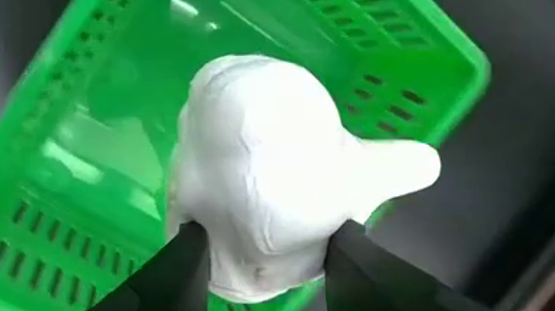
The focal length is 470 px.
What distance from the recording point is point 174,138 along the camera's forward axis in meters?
0.190

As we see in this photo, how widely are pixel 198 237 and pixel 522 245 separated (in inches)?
9.15

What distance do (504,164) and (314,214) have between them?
0.620 feet

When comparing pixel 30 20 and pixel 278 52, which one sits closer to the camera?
pixel 30 20

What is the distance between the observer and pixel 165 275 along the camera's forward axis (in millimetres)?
75

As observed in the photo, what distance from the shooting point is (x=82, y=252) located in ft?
0.570

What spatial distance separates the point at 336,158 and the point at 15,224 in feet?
0.402

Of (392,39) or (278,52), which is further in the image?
(278,52)

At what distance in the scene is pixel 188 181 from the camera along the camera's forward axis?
10.5 cm

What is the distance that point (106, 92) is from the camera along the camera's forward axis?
6.94 inches

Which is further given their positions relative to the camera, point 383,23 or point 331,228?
point 383,23

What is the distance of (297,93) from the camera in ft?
0.335

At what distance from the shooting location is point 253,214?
3.64 inches

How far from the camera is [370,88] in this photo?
192 mm

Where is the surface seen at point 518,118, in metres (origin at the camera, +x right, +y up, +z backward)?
(0.118, 0.018, -0.244)

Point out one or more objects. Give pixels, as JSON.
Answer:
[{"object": "green mesh basket", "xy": [62, 224]}]

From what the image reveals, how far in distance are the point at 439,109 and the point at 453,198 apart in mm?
101

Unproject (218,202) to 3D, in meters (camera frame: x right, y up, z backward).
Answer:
(-0.013, -0.010, -0.098)
